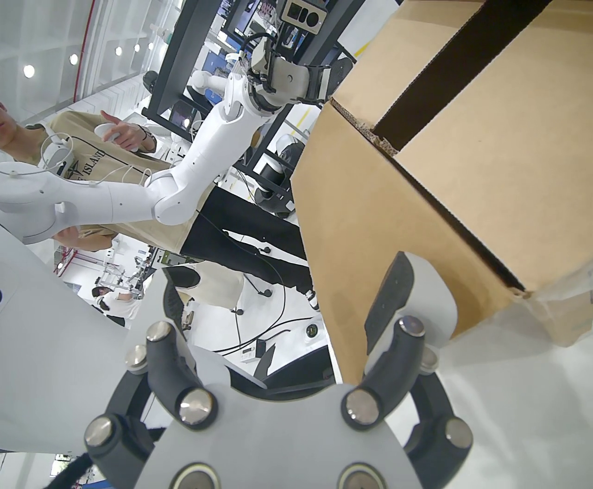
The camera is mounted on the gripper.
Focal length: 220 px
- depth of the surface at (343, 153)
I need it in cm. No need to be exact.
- Approx. 20 cm.
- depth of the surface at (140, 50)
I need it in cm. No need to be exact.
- Approx. 410 cm.
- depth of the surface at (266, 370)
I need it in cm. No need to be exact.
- Approx. 89 cm.
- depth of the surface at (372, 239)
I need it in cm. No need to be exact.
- Approx. 15 cm.
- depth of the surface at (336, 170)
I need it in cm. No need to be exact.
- Approx. 21 cm.
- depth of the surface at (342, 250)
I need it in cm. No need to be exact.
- Approx. 17 cm.
